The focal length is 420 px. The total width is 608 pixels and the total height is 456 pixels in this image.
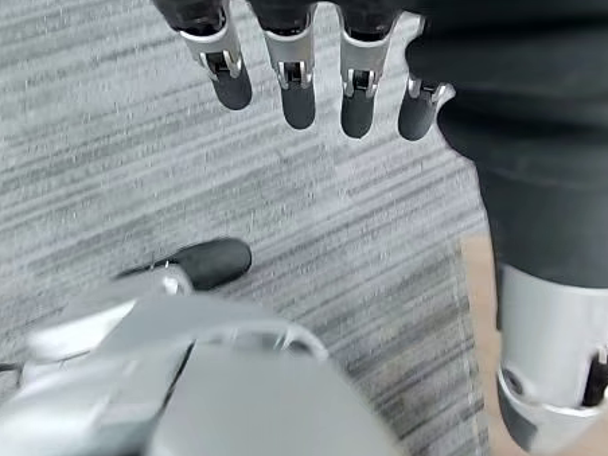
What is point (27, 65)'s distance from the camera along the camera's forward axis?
1.876 ft

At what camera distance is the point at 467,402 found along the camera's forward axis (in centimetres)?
70.5

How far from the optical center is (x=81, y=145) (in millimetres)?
581

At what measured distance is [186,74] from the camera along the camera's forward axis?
618 millimetres

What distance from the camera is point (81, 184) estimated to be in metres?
0.579

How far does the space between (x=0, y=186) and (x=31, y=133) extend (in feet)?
0.253

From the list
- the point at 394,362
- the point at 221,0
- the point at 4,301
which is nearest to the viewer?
the point at 221,0

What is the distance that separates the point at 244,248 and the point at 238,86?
466mm

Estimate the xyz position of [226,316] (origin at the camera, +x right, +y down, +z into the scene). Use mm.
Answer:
(-40, 46, 223)

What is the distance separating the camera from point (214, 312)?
0.755 ft

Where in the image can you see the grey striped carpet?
(89, 143)

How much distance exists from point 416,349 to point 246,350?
578mm

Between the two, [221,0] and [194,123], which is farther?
[194,123]

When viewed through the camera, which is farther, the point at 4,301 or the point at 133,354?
the point at 4,301

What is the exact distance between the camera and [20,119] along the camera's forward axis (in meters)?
0.567

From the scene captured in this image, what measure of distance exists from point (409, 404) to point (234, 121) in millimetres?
527

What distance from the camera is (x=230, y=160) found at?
62.8 centimetres

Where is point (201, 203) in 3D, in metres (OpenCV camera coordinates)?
(-0.147, -0.035, 0.614)
